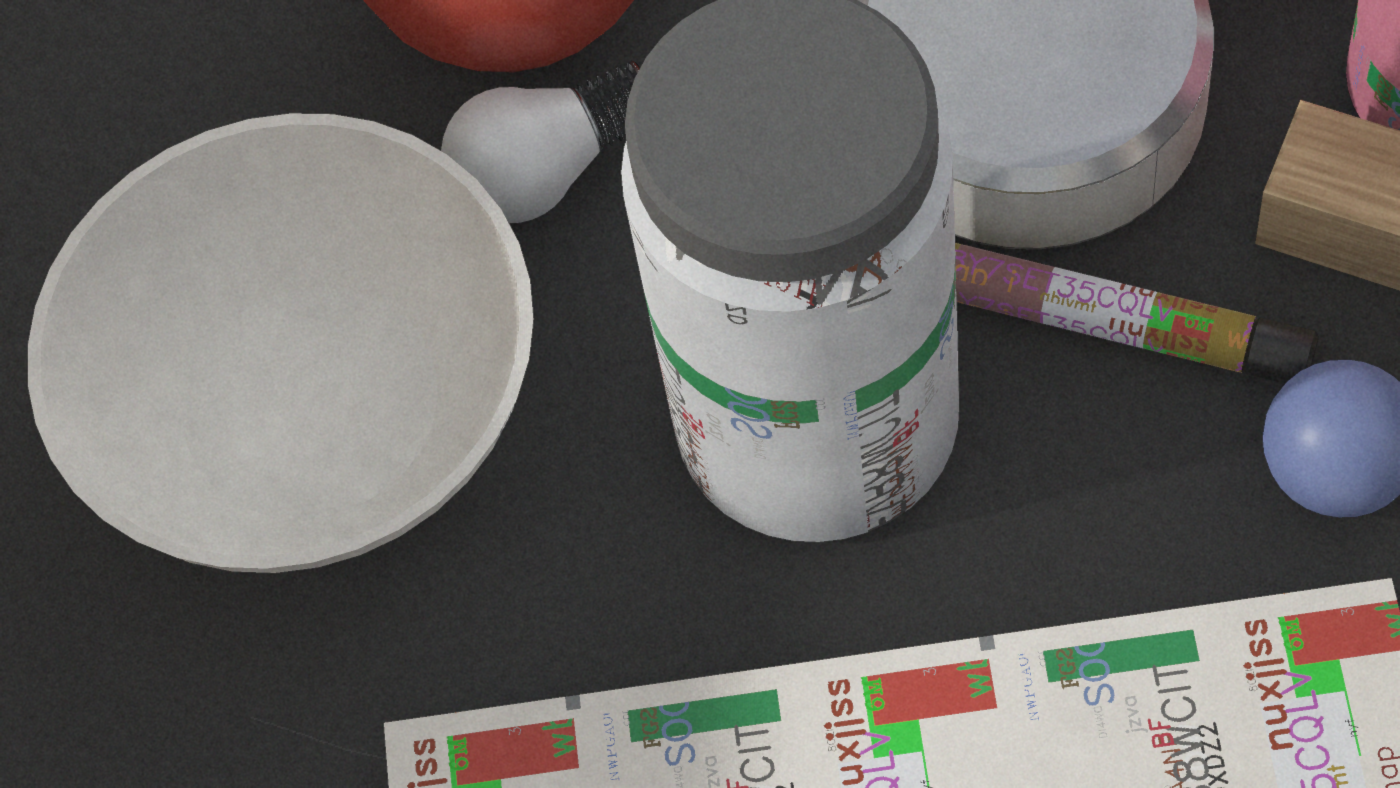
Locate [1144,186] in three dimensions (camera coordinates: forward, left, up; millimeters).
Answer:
(714, -103, 48)

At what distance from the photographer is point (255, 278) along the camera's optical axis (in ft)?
2.412

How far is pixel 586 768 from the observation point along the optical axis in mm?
669

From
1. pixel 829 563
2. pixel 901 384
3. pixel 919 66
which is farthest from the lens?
pixel 829 563

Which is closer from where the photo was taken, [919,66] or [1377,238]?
[919,66]

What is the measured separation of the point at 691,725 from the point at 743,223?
0.456ft

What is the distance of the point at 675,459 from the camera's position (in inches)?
28.06

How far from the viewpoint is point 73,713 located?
698 millimetres

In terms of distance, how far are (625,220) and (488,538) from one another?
0.088 m

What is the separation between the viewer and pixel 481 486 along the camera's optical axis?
0.714 meters

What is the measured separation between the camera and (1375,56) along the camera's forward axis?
2.315 ft

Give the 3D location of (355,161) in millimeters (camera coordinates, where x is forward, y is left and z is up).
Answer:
(722, 81, 55)

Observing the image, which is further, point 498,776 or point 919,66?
point 498,776

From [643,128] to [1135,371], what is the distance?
171 mm

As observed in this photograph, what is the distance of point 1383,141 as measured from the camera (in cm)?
70.4

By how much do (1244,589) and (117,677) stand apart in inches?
10.06

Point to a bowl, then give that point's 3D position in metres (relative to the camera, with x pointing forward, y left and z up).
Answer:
(280,342), at (0.731, 0.100, 0.012)

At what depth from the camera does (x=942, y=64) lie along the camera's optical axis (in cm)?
71.3

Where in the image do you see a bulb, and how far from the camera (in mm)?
(537, 139), 720 mm
